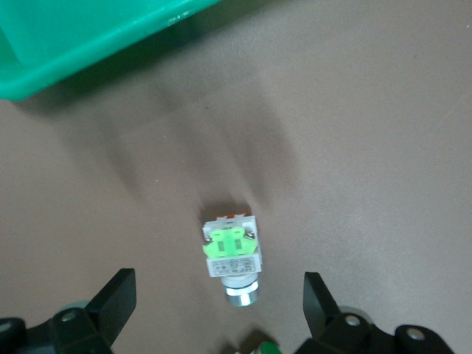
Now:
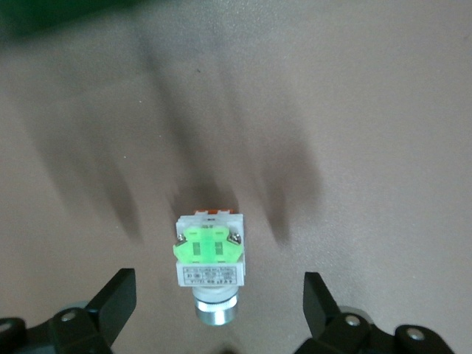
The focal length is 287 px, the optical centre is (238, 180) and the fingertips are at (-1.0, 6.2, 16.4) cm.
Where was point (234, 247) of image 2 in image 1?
[250, 242]
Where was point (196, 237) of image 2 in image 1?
[219, 237]
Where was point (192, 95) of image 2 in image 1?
[204, 127]
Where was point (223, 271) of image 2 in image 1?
[243, 261]
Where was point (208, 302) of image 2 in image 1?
[234, 287]
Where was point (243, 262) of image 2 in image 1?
[258, 253]
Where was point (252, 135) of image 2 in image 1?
[255, 152]
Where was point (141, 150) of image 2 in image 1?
[169, 173]
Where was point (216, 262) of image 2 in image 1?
[237, 255]
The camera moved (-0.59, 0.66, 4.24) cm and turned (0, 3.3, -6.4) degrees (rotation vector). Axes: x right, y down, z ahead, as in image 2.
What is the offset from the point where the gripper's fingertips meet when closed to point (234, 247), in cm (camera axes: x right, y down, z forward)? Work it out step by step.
In image 1: (250, 242)
Lens distortion: small
With the camera's turn undone = (250, 242) rotated by (0, -3.3, 6.4) degrees = (227, 242)
Shift in x = 227 - 234 = -7 px, too small to triangulate
Depth ≈ 15.3 cm
Right of the camera = (x - centre x) * depth / focal length = (234 - 238) * 15.3 / 287 = -0.2 cm
Down from the camera = (y - centre y) * depth / focal length = (247 - 180) * 15.3 / 287 = 3.6 cm
Offset = (right, down, depth) - fingertips = (-0.2, 3.6, 15.3) - (-1.0, 6.2, 16.4) = (0.8, -2.6, -1.1) cm
Between the fingers? no
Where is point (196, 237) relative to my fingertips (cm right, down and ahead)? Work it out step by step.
In image 1: (219, 237)
Lens distortion: small
With the camera's turn undone = (219, 237) rotated by (0, -3.3, 6.4) degrees = (196, 234)
Shift in y = 234 - 237 = -3 px, too small to triangulate
Depth ≈ 15.2 cm
Right of the camera = (x - centre x) * depth / focal length = (196 - 238) * 15.2 / 287 = -2.2 cm
Down from the camera = (y - centre y) * depth / focal length = (237 - 180) * 15.2 / 287 = 3.0 cm
Offset = (right, down, depth) - fingertips = (-2.2, 3.0, 15.2) - (-1.0, 6.2, 16.4) = (-1.2, -3.2, -1.2) cm
Between the fingers? no
